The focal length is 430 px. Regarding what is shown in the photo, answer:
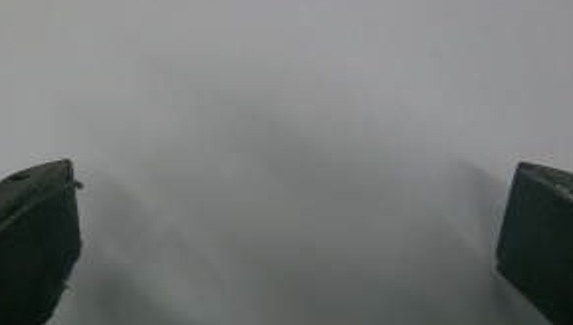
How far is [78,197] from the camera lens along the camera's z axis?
0.360ft

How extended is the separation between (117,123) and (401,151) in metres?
0.079

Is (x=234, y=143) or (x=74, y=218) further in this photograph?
(x=234, y=143)

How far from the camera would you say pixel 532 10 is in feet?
0.475

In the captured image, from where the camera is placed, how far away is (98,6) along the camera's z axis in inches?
5.43

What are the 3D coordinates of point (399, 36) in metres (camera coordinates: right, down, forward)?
(0.035, -0.039, 0.138)

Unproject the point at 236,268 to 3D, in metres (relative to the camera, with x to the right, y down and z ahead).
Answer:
(-0.012, 0.025, 0.104)

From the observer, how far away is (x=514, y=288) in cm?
10.2

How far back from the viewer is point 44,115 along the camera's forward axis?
4.69 inches

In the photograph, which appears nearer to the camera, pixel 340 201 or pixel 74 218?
pixel 74 218

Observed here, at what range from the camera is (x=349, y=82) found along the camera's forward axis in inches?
5.08

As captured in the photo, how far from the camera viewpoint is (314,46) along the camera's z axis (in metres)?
0.134

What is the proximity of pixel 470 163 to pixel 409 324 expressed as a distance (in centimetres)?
4.6

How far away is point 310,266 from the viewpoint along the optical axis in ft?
0.345

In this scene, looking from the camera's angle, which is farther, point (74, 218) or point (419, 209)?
point (419, 209)

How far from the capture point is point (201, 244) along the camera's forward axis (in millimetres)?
106

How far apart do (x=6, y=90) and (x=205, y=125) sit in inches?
2.47

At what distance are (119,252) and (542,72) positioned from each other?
13.0 cm

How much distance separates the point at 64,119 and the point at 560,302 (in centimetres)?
12.3

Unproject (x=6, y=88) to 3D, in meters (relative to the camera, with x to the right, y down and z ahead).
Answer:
(-0.085, -0.023, 0.122)
